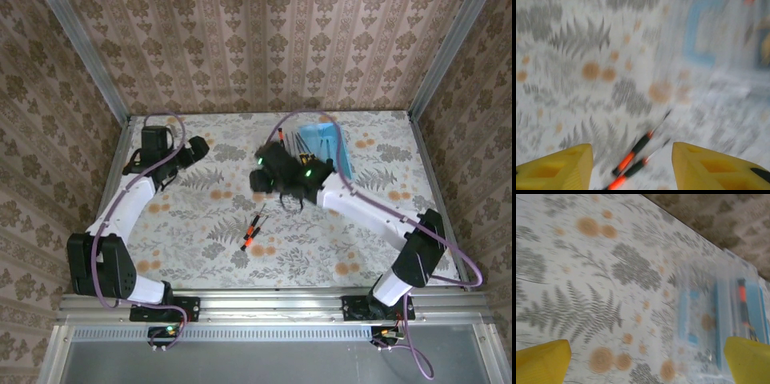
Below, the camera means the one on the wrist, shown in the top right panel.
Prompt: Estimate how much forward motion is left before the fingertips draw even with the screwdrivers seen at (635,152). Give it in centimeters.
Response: Along where the gripper points, the separation between its tips and the screwdrivers seen at (635,152) is 14.2 centimeters.

